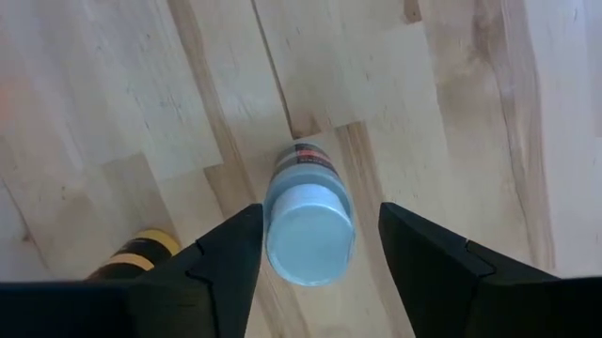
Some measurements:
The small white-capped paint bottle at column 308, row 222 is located 2.3 centimeters from the end effector's fingertips.
